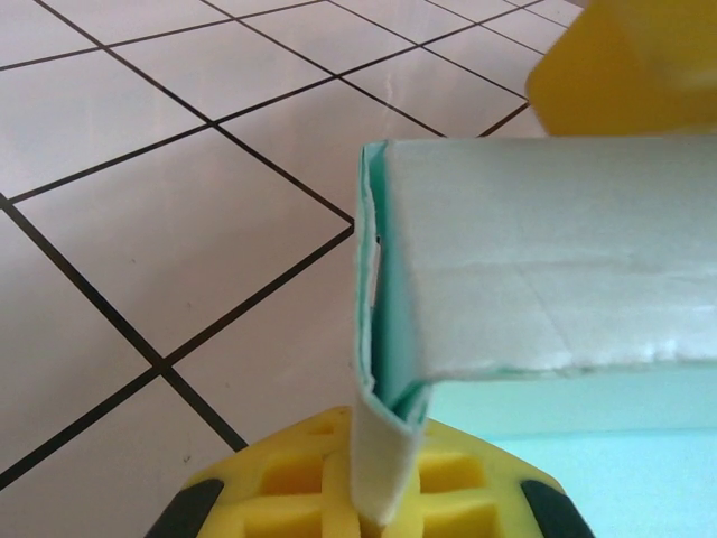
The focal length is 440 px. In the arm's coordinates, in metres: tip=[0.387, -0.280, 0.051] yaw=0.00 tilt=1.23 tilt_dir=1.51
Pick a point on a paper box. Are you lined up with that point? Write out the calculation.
Paper box: pixel (538, 258)
Spot straight below the gripper: (363, 432)
Offset right in the picture ≈ 0.014 m
Offset up in the picture ≈ 0.002 m
Picture right, in the arm's axes = (cos(yaw), sin(yaw)) = (cos(0.00), sin(0.00)) = (1.000, 0.000)
Picture up, in the arm's axes = (-sin(yaw), cos(yaw)) = (0.000, 1.000)
Move = offset right × picture right + offset up × picture up = 0.014 × (1.000, 0.000) + 0.002 × (0.000, 1.000) = (0.014, 0.002) m
Goal = tip + move = (0.387, -0.280) + (0.014, 0.002) = (0.401, -0.278) m
Distance to move = √(0.014² + 0.002²) = 0.014 m
Lined up (within 0.02 m)? 0.014 < 0.02, so yes
